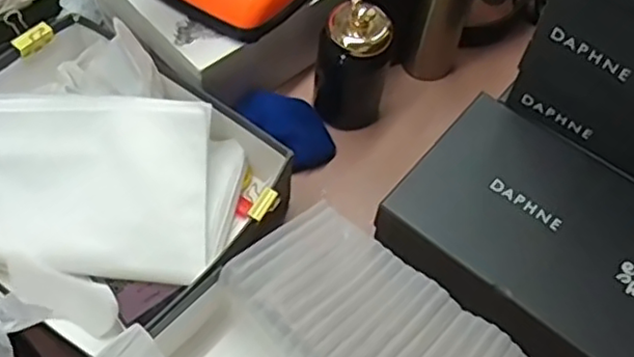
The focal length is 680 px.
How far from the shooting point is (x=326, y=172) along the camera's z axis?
75.0 centimetres

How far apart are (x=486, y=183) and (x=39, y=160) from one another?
416 millimetres

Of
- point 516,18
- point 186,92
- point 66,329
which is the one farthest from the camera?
point 516,18

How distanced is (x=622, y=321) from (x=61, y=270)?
19.54 inches

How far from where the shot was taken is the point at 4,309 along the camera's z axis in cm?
48.4

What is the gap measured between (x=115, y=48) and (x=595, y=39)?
0.45 metres

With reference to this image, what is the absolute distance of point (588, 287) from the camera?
59.0 cm

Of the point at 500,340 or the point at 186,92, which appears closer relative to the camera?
the point at 500,340

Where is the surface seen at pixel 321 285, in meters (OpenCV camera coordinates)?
(0.003, 0.092, 0.595)

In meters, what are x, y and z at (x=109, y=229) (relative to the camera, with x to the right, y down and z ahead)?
(-0.193, 0.047, 0.636)

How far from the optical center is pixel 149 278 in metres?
0.65

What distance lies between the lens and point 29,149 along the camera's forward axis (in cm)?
63.1

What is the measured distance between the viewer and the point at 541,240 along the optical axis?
0.61 meters

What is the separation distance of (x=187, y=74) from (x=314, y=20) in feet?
0.51

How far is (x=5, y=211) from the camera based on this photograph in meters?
0.63

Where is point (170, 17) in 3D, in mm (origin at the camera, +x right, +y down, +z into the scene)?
(-153, -169, 709)

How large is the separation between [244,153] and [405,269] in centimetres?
21.0

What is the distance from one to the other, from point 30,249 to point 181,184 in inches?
5.95

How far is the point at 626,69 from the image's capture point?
559 millimetres

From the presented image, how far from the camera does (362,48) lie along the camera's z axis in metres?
0.69

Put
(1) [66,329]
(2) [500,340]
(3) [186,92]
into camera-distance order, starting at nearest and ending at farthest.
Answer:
(2) [500,340], (1) [66,329], (3) [186,92]

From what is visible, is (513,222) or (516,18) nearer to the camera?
(513,222)

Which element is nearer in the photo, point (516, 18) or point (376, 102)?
point (376, 102)
